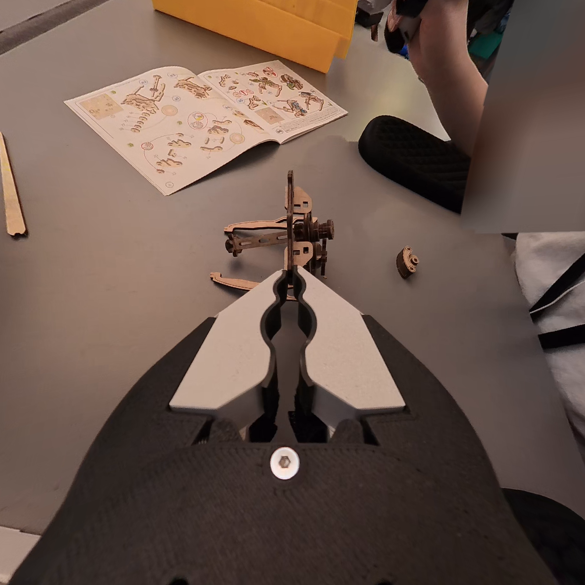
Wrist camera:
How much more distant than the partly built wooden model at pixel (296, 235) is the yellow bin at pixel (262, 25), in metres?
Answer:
By about 0.197 m.
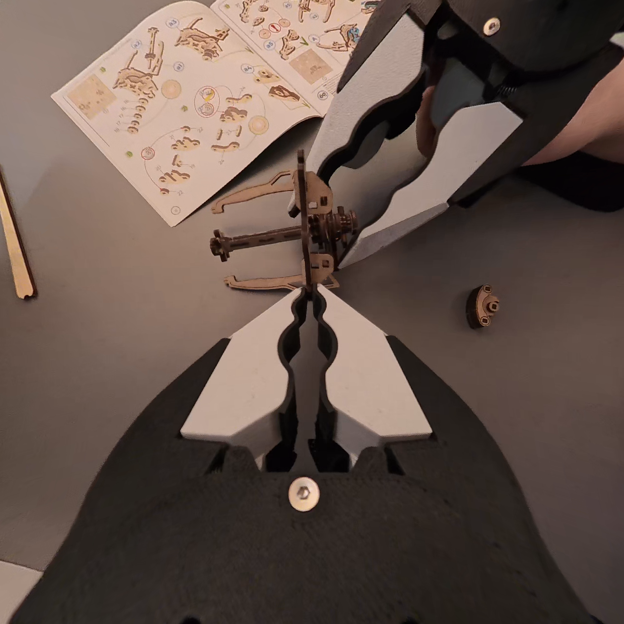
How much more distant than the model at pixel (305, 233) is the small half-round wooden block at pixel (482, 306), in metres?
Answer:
By about 0.052 m.
